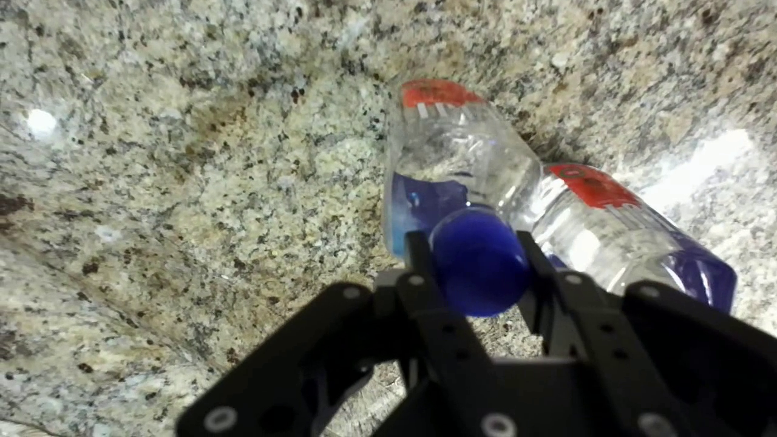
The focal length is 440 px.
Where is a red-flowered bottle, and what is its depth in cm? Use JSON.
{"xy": [605, 237], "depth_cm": 22.8}
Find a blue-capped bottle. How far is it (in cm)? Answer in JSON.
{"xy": [454, 128], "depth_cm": 20.3}
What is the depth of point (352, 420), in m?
0.351
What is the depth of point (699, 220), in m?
0.348
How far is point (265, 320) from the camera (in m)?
0.346
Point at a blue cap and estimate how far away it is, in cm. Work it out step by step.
Pixel: (478, 254)
Edges: (454, 215), (502, 311)
Span in the image = √((502 − 454)² + (311 − 215)²) = 107 px
Physical span ≈ 3.6 cm
Depth = focal length × physical span ÷ span in the image = 440 × 3.6 ÷ 107 = 14.8 cm
